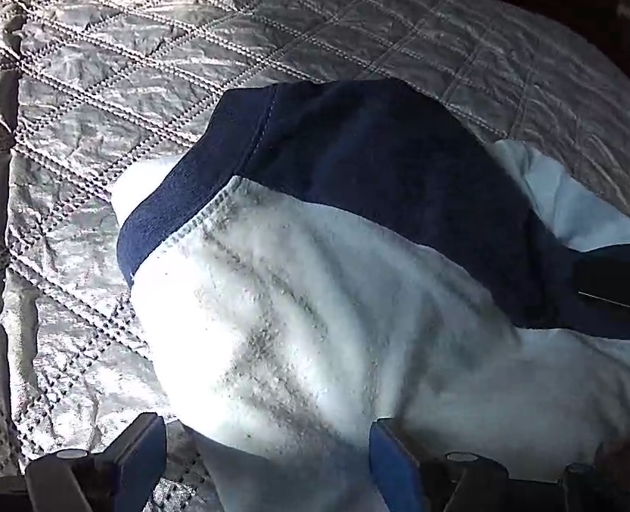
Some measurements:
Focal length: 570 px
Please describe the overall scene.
A white and navy blue fabric item, which appears to be a garment, lies crumpled on a shiny, silver-grey quilted surface. The two jaws of a gripper are visible at the bottom of the view, and bright light falls on the left side of the scene.
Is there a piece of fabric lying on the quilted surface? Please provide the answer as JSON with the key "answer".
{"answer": "yes"}
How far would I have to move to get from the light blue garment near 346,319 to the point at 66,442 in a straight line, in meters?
0.089 m
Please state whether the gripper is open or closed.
The gripper is open.
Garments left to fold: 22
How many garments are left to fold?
There are 22 garments left to fold.
